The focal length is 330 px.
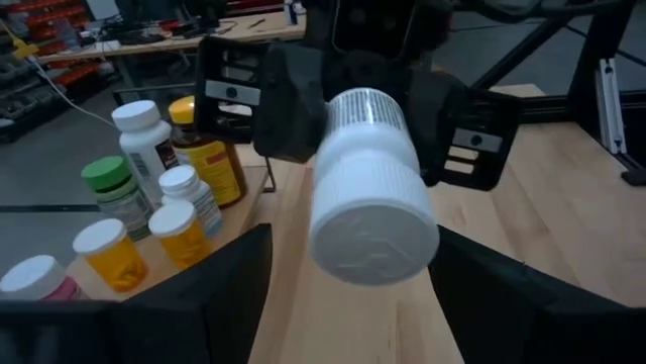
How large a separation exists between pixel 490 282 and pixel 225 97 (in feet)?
0.541

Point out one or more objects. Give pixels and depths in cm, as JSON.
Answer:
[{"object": "white medicine bottle", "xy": [368, 182], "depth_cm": 8.0}]

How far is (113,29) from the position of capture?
2.258 metres

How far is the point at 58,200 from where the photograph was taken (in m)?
2.156

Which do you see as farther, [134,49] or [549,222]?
[134,49]

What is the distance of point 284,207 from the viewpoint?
487 mm

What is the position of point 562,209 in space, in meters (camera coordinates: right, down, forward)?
(0.304, 0.032, 0.414)

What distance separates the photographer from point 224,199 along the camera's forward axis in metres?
0.419

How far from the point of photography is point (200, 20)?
2.471 meters

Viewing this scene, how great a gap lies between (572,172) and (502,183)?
10.5 centimetres

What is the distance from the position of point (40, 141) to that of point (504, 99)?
156.12 inches

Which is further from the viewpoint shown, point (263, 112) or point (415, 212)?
point (263, 112)

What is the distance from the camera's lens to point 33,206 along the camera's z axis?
2133 millimetres

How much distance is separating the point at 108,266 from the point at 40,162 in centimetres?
317.7

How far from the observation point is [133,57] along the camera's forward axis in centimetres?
237.0

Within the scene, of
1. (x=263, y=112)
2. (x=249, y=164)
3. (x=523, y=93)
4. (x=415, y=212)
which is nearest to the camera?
(x=415, y=212)

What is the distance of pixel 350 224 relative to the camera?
0.078 metres

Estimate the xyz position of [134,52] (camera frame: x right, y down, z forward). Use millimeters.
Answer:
(-1214, -847, 2062)
